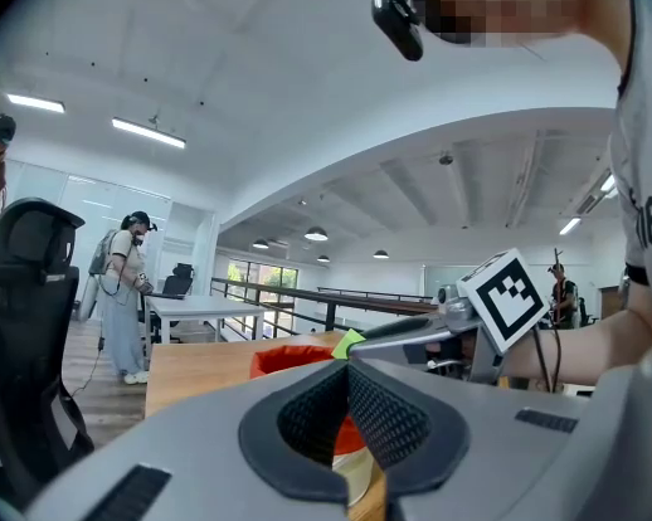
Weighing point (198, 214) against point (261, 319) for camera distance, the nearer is point (261, 319).
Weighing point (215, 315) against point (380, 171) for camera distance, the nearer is point (215, 315).
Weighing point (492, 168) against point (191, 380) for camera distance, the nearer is point (191, 380).
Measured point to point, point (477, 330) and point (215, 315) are 1.7 m apart.
